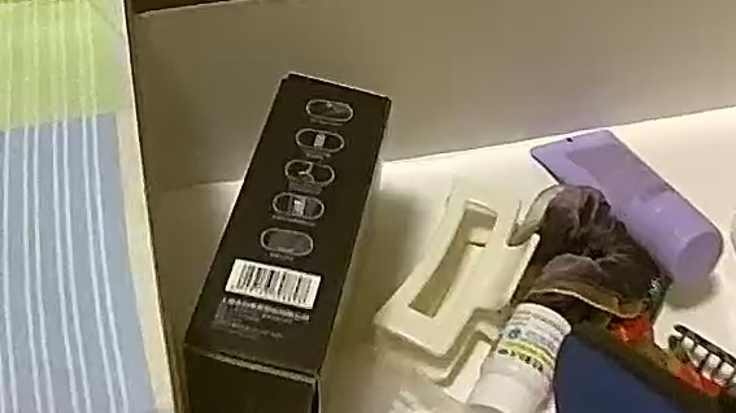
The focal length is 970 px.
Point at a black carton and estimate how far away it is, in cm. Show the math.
Pixel: (258, 331)
Edges: (215, 257), (344, 286)
Span in pixels = √((344 − 215)² + (286 − 257)²) = 132 px
Actual span ≈ 4.2 cm
Distance = focal length × actual span / span in pixels = 970 × 4.2 / 132 = 30.9 cm
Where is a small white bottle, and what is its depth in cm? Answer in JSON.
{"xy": [518, 366], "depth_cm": 33.9}
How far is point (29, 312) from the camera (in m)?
0.387
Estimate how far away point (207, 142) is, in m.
0.410
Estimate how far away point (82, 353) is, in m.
0.373
